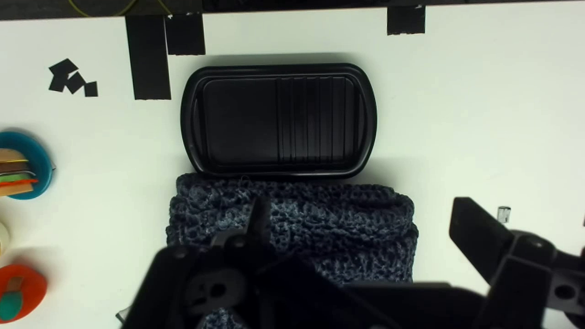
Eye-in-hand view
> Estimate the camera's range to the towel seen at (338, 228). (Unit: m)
0.413 m
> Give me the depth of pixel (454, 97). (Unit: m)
0.462 m
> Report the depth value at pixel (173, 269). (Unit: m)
0.100 m
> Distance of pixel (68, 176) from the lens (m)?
0.497 m
